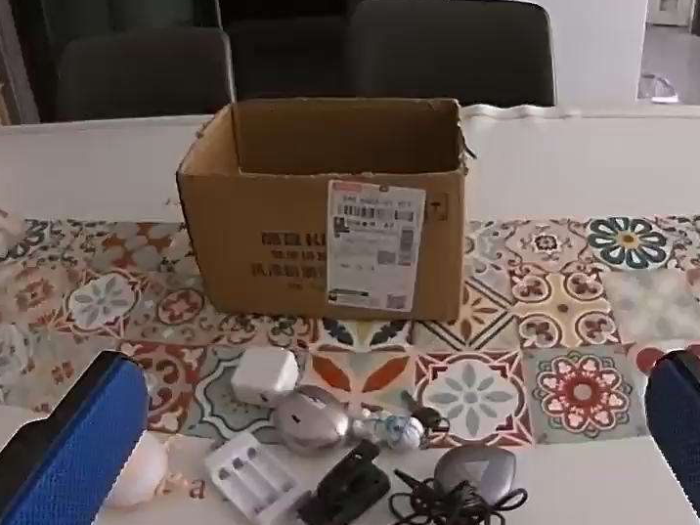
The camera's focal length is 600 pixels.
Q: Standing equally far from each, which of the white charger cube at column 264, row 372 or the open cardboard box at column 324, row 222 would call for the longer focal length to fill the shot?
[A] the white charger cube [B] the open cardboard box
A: A
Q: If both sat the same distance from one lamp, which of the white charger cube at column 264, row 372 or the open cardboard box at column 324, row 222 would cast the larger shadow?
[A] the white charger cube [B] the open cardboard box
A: B
